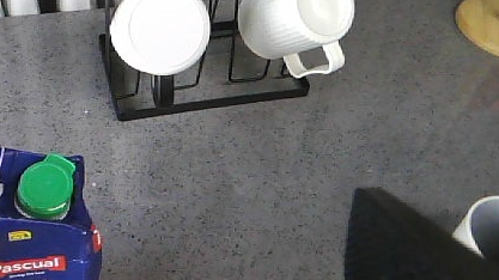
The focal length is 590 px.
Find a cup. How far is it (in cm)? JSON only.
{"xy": [299, 13], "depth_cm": 56.5}
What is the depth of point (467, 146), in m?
0.658
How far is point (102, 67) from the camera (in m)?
0.704
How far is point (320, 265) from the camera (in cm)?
54.5
